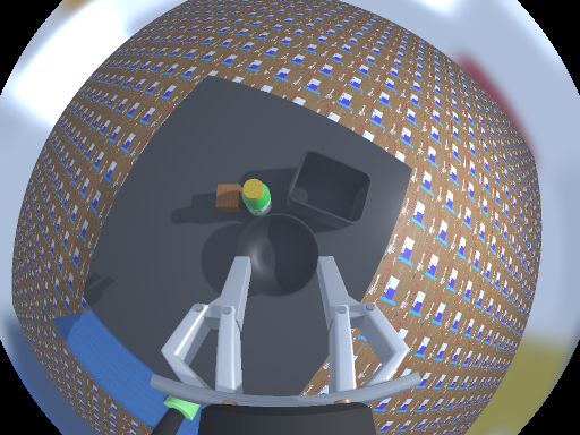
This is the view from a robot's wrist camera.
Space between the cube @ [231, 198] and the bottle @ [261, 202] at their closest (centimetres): 1.2 cm
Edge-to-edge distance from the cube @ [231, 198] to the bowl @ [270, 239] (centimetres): 3.9 cm
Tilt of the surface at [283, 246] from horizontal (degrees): 1°
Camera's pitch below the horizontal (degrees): 80°
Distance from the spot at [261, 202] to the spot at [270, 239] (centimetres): 9.5 cm
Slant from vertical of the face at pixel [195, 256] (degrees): 90°
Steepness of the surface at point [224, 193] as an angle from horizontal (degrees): 0°
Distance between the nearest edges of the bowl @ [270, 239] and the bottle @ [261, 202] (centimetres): 0.9 cm
